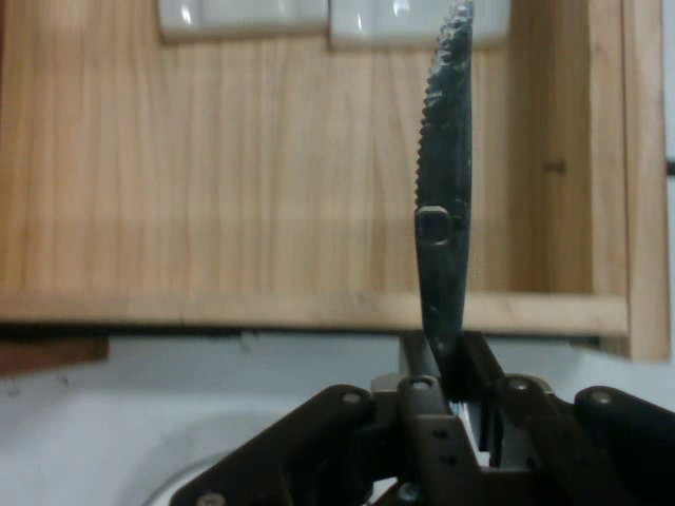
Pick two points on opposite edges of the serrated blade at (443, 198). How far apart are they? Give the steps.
True span ≈ 1.4 cm
Edges: (416, 197), (470, 199)
Span in the image = √((470 - 416)² + (199 - 197)²) = 54 px
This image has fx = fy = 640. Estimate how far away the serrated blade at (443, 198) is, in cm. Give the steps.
Distance = focal length × true span / span in the image = 640 × 1.4 / 54 = 16.6 cm
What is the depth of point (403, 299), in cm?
29.4
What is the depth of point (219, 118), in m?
0.412
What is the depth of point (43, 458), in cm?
40.7
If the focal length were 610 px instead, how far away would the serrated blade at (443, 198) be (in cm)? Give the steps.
Distance = focal length × true span / span in the image = 610 × 1.4 / 54 = 15.8 cm
